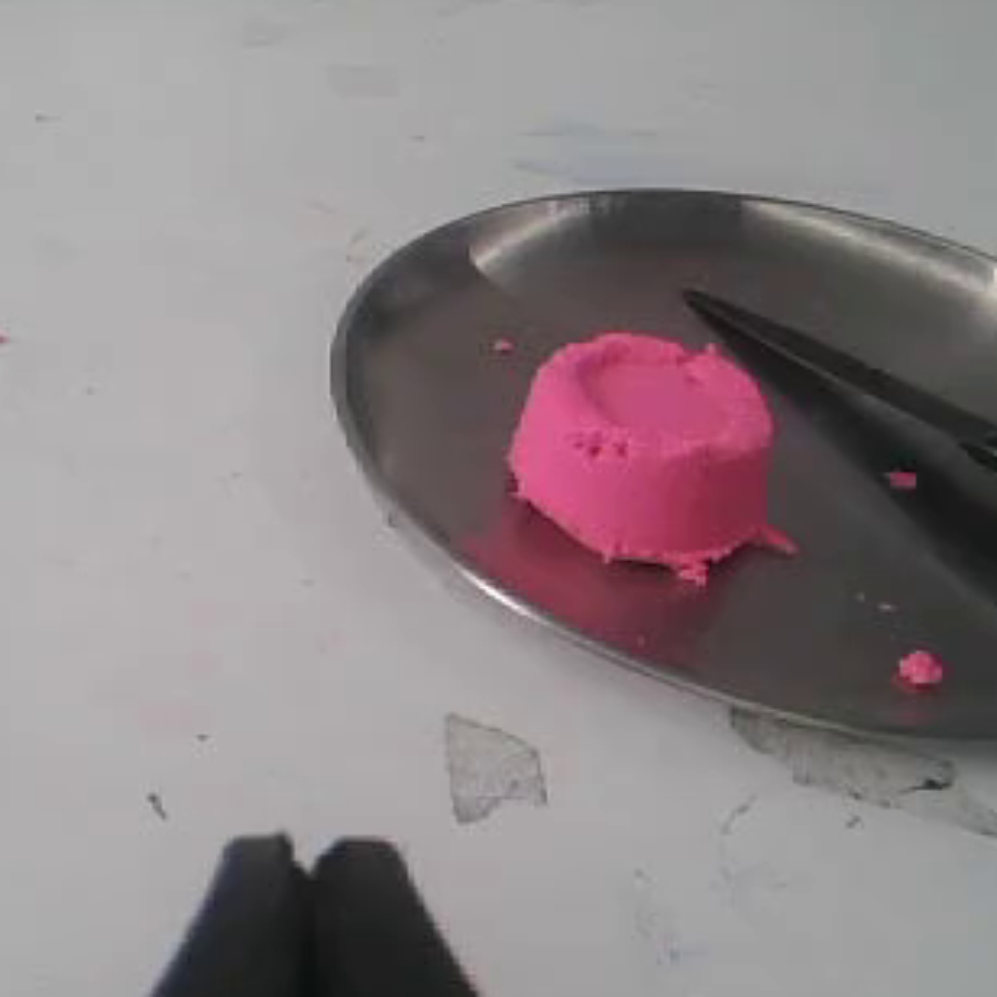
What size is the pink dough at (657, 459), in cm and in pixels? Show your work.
True size ≈ 6.4 cm
Opposite edges: (513, 484), (772, 440)
Size in pixels = √((772 − 513)² + (484 − 440)²) = 263 px
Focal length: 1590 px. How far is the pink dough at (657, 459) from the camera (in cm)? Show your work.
Distance = focal length × true size ÷ size in pixels = 1590 × 6.4 ÷ 263 = 38.7 cm
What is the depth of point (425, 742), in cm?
35.1
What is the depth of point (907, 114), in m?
0.657
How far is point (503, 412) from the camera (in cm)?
43.6
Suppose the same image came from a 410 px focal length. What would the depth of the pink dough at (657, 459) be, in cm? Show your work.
Distance = focal length × true size ÷ size in pixels = 410 × 6.4 ÷ 263 = 10.0 cm
